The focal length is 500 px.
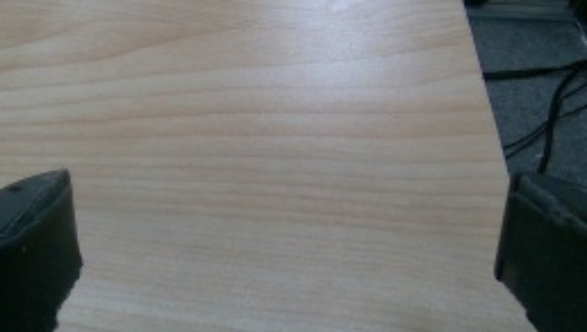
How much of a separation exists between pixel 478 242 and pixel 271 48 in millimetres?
96

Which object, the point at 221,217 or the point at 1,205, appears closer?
the point at 1,205

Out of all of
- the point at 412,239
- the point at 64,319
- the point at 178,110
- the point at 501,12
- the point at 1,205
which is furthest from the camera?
the point at 501,12

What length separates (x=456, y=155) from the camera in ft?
0.503

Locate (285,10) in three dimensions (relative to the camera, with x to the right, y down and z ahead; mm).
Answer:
(-4, -61, 195)

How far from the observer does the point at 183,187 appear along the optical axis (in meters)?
0.140

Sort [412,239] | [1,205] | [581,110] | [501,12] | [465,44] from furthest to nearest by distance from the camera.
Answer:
[501,12]
[581,110]
[465,44]
[412,239]
[1,205]

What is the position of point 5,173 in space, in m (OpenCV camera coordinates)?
(-0.085, 0.002, 0.139)

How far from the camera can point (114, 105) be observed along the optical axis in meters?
0.158

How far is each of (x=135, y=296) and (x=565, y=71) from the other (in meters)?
1.494

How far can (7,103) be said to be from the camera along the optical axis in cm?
15.6

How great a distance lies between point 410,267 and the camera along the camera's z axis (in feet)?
0.424

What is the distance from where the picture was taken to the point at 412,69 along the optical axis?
0.581 ft

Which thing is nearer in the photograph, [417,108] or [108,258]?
[108,258]

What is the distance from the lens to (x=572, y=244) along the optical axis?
78 mm

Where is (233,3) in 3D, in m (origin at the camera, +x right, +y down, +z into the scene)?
(-0.025, -0.065, 0.197)

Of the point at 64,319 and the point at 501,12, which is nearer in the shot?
the point at 64,319

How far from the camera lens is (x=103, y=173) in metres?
0.141

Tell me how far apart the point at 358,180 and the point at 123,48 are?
0.098 m

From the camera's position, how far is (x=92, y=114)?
0.155 m

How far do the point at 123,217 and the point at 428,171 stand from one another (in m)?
0.088

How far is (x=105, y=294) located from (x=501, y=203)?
109 mm

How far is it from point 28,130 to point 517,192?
0.451 ft
